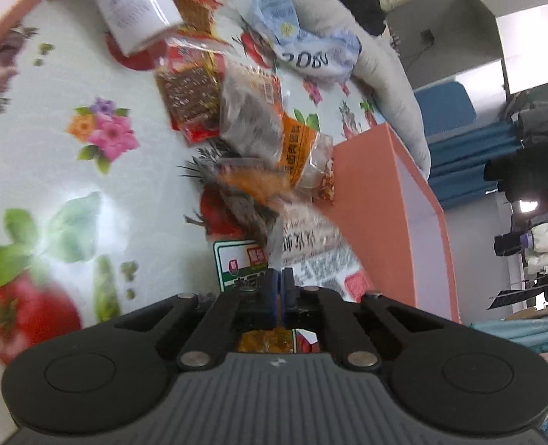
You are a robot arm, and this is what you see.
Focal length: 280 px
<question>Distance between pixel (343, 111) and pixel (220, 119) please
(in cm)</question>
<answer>36.9</answer>
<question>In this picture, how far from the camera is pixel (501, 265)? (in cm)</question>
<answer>170.1</answer>
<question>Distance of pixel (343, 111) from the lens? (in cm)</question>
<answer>52.6</answer>
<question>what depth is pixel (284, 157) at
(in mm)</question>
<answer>314</answer>
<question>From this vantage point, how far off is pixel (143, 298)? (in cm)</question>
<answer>17.6</answer>
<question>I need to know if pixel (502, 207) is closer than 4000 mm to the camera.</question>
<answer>Yes</answer>
